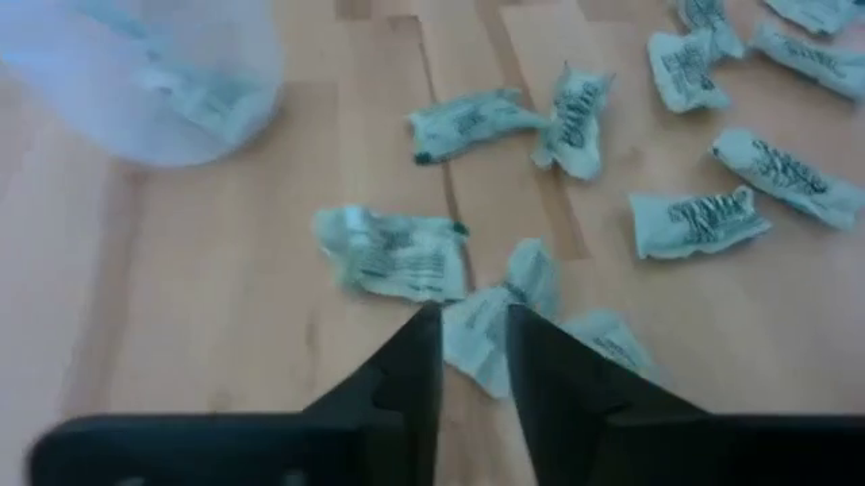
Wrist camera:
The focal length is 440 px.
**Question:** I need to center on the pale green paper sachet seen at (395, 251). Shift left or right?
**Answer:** Left, judging by the image.

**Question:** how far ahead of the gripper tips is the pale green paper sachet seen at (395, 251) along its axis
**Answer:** 47 mm or so.

